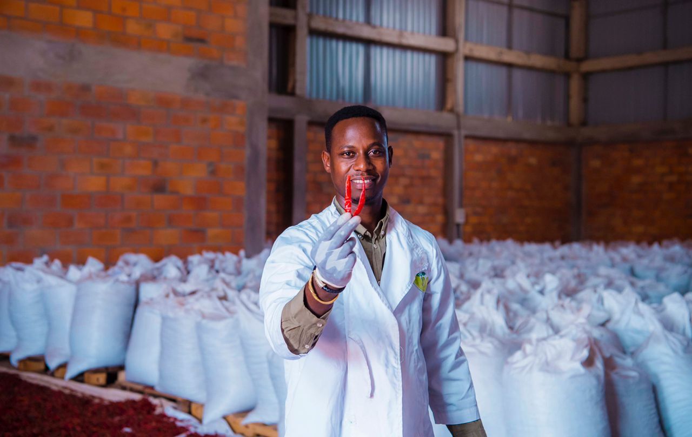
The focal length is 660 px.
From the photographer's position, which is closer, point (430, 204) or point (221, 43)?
point (221, 43)

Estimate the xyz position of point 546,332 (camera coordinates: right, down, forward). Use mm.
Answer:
(788, 448, 2588)

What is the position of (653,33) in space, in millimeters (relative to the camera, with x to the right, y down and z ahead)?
(4471, -2689, 9547)

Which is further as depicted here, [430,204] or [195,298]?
[430,204]

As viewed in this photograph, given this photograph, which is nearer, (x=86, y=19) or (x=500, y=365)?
(x=500, y=365)

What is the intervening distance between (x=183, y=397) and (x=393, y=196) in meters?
5.47

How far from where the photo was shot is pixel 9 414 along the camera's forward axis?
123 inches

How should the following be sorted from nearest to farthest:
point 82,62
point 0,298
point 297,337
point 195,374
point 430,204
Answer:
point 297,337 < point 195,374 < point 0,298 < point 82,62 < point 430,204

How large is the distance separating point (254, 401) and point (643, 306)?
5.79 feet

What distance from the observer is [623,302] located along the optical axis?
2959mm

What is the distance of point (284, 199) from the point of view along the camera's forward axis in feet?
25.1

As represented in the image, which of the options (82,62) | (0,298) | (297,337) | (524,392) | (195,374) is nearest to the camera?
(297,337)

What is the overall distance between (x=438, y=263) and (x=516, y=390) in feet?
2.90

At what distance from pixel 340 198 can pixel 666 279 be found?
357 centimetres

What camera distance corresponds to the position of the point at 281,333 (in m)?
1.16

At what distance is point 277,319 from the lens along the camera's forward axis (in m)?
1.17

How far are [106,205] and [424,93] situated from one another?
4.99 meters

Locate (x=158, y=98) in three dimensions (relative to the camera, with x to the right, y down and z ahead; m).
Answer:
(-1.53, -0.97, 5.34)

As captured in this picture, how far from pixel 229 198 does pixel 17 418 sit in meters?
2.90

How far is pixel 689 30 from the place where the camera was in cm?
926

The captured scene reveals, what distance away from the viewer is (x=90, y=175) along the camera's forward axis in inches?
200

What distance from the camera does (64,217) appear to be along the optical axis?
498cm

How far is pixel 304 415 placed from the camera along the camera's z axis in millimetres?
1275
